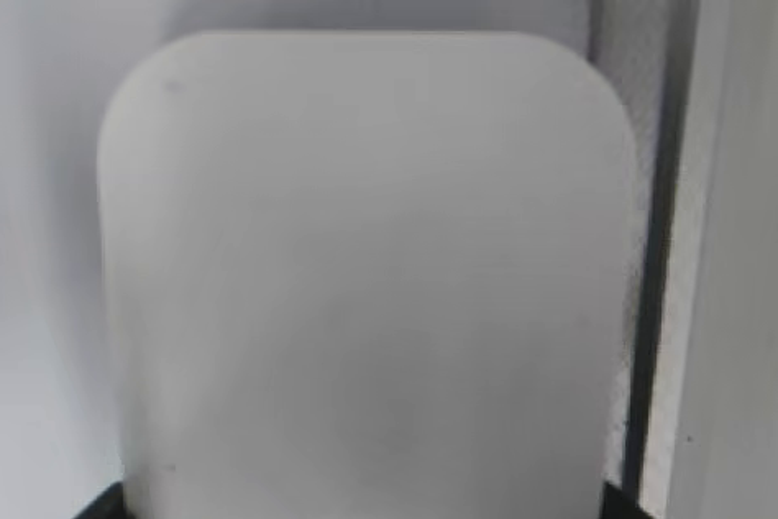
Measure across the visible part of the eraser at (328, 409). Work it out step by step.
Real size ≈ 5.9 cm
Edges: (123, 409), (611, 409)
Apparent size = 611 − 123 = 488 px
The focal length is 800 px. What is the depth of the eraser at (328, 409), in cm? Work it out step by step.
Distance from the camera = focal length × real size ÷ apparent size = 800 × 5.9 ÷ 488 = 9.7 cm
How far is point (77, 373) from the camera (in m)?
0.14
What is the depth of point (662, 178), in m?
0.12
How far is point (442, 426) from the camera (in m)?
0.10
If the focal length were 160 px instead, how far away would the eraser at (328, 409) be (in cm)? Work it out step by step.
Distance from the camera = focal length × real size ÷ apparent size = 160 × 5.9 ÷ 488 = 1.9 cm
